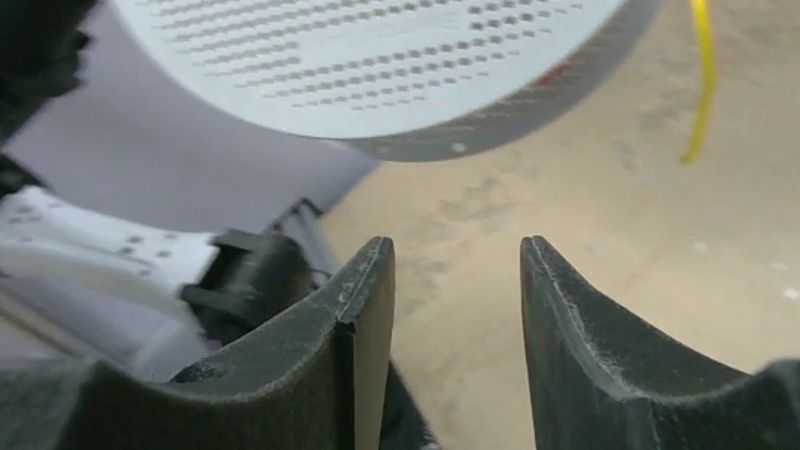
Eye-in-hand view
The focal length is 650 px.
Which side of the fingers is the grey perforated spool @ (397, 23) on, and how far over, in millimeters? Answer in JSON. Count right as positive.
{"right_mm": -17}
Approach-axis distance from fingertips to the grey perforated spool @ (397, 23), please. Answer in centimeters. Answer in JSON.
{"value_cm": 6.7}
